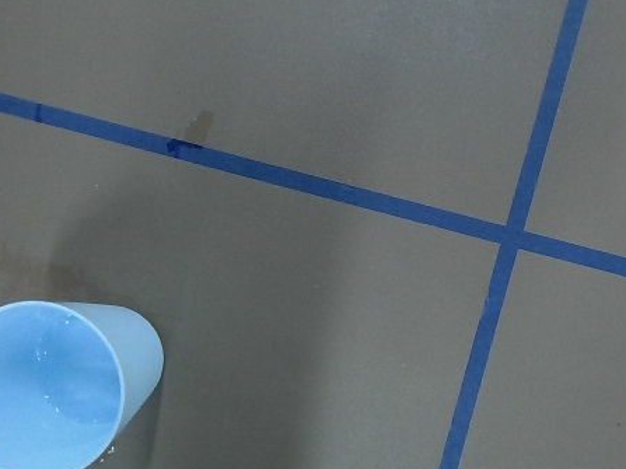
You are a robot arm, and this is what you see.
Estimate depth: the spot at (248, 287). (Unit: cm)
35.3
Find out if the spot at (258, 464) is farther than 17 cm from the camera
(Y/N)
Y
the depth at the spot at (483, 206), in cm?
34.0
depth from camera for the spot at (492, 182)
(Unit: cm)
33.9
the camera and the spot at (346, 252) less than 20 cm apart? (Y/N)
N
